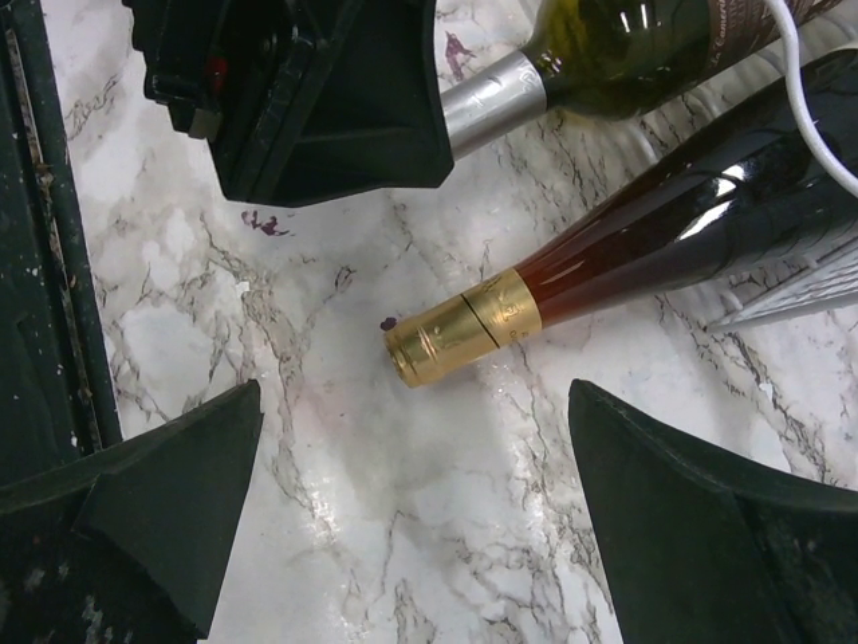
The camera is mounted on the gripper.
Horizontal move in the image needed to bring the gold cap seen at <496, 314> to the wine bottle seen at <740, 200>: right.
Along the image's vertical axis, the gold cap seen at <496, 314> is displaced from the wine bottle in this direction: down.
